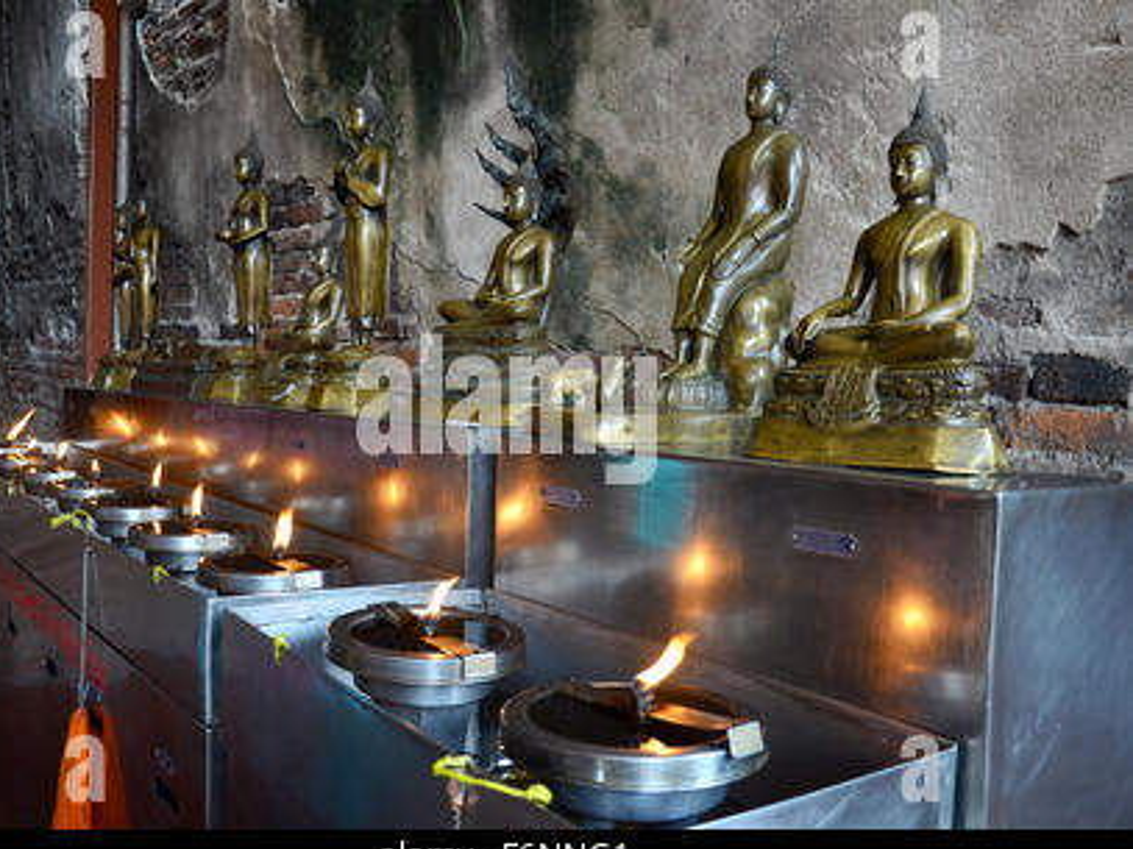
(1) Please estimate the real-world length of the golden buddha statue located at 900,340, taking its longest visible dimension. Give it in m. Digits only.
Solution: 0.41
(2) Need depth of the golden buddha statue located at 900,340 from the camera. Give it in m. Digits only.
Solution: 1.70
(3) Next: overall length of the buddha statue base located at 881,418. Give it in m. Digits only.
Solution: 0.24
